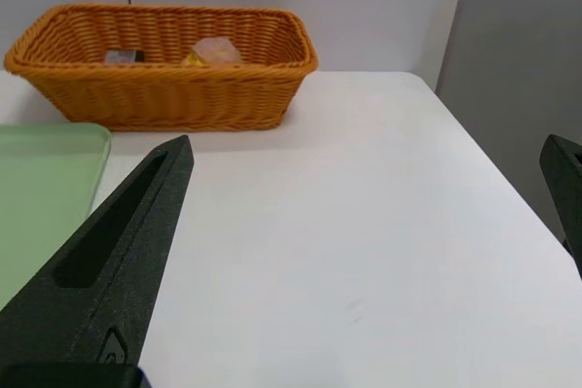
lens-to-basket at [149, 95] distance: 435 millimetres.
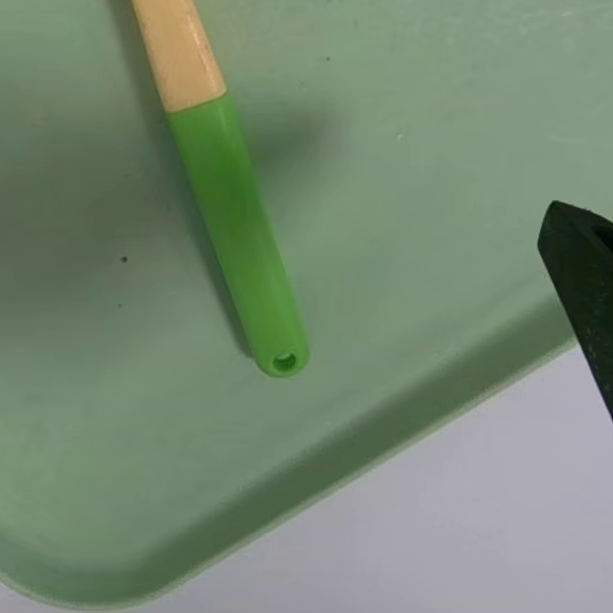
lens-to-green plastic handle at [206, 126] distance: 158 millimetres.
